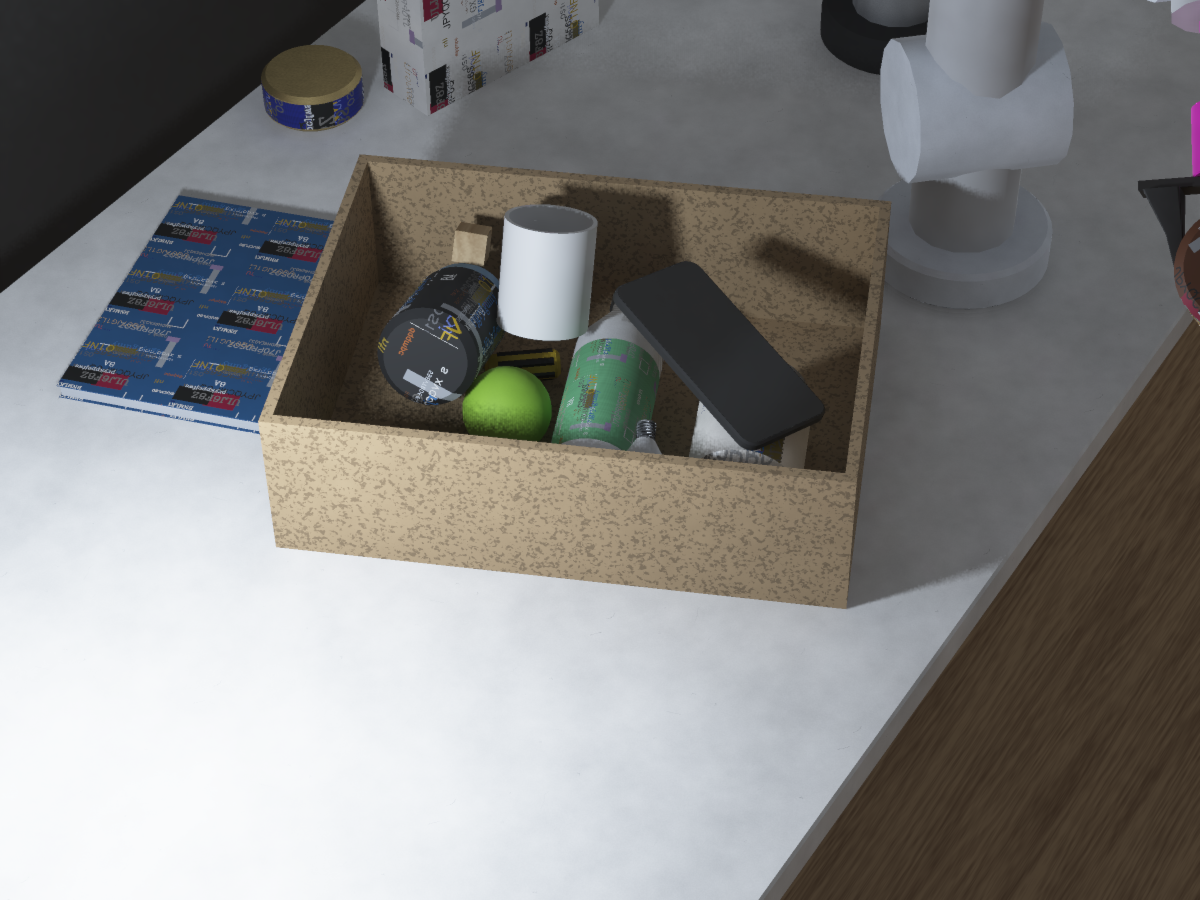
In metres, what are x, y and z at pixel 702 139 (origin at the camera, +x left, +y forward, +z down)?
(-0.086, 2.111, -0.260)

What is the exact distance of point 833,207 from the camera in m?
1.85

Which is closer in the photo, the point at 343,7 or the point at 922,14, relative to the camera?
the point at 922,14

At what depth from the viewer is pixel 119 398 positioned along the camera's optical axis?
1.87 meters

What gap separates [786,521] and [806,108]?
1.904ft

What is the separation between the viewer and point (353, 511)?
1732mm

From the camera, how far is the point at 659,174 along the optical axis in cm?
207.7

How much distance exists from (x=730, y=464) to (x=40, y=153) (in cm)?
79.6

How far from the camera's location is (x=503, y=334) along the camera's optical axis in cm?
186.6

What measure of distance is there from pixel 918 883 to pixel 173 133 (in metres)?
1.09

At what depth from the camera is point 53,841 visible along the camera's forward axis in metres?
1.58

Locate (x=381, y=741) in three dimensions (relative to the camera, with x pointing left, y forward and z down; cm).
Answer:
(14.2, 163.9, 18.9)

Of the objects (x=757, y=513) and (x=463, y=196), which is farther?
(x=463, y=196)

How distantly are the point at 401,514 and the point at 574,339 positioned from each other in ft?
0.86

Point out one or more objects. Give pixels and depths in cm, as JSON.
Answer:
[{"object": "phone", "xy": [719, 355], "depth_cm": 175.3}, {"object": "mug", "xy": [546, 272], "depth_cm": 178.4}]

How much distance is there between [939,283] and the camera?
1930mm

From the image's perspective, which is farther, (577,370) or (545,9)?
(545,9)

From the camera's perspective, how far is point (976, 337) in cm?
192.4
